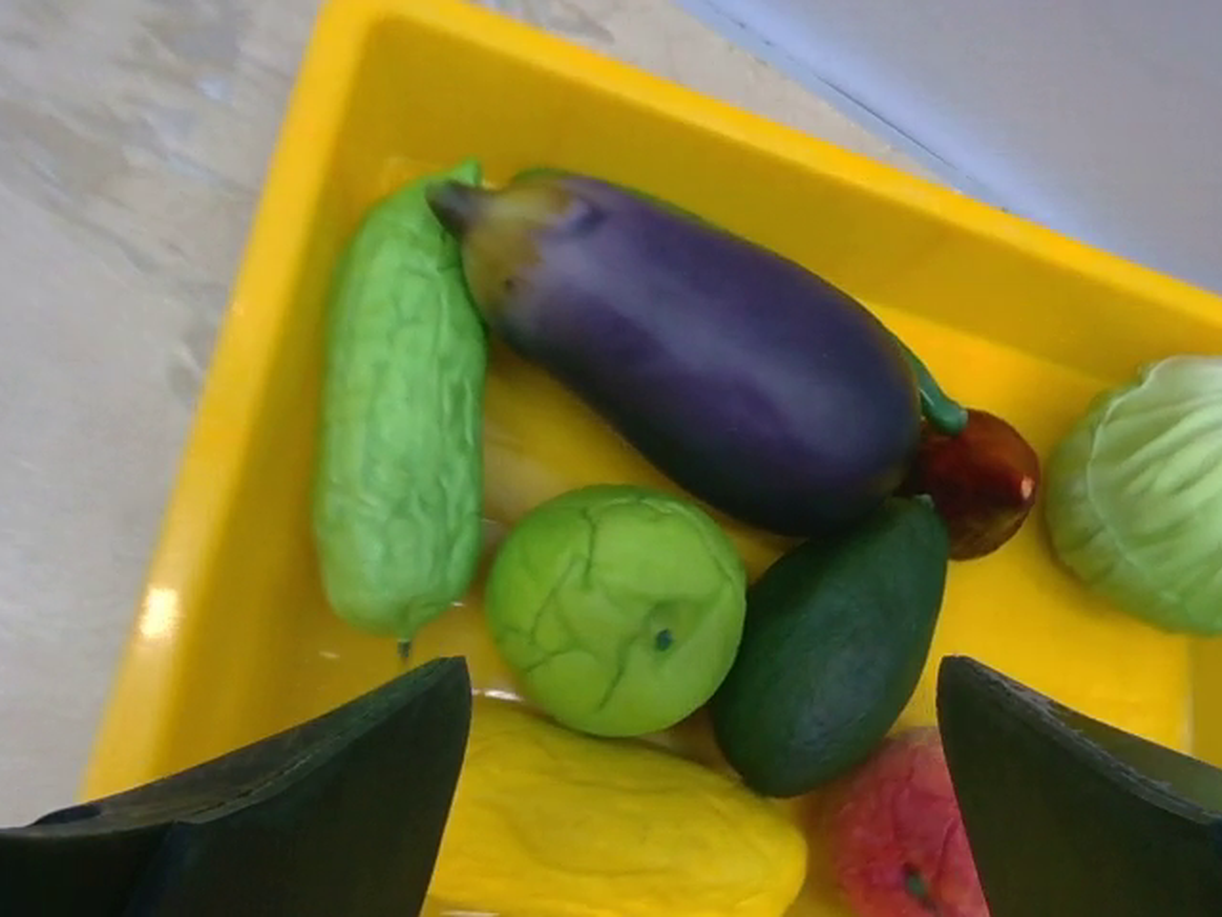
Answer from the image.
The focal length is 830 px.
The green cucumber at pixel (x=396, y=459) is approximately 3.8cm in width.
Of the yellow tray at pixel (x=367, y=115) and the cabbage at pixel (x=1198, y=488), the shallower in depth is the yellow tray.
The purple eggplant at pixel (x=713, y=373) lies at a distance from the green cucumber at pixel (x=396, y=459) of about 8.1cm.
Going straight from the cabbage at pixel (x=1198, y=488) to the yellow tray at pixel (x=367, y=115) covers 26.5cm.
